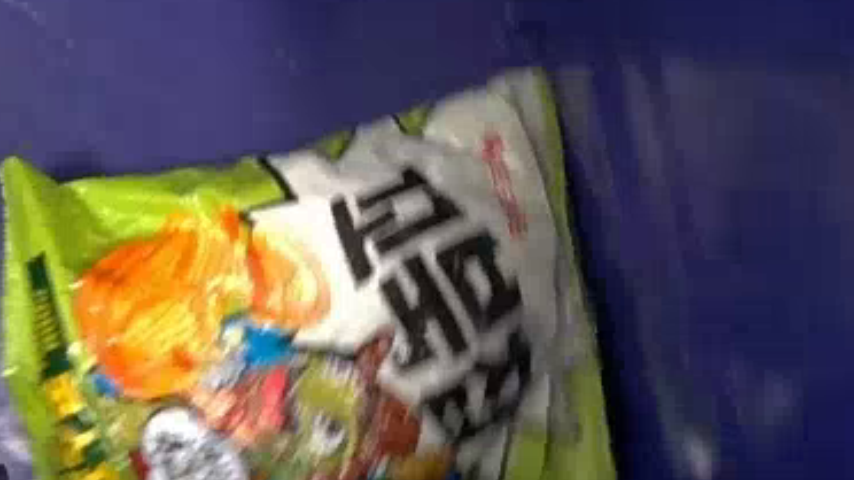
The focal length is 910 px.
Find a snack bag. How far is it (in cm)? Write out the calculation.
Location: (258, 343)
Opposite edges: (7, 380), (579, 282)
Size in pixels = √((579 - 7)² + (380 - 282)²) = 580 px
Real size ≈ 22.8 cm
Distance = focal length · real size / size in pixels = 910 · 22.8 / 580 = 35.8 cm
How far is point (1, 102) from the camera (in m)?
0.403
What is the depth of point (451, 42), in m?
0.400
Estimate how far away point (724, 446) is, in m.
0.273
